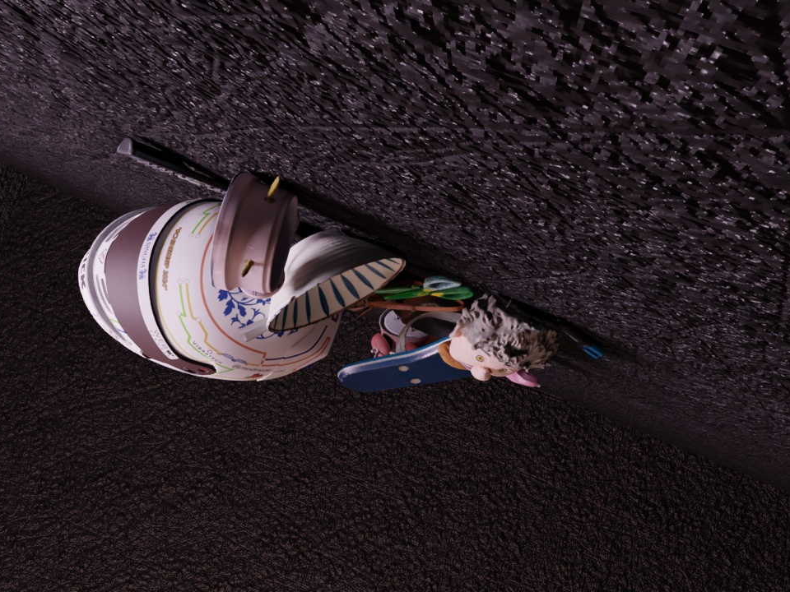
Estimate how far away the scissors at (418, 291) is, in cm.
89.3
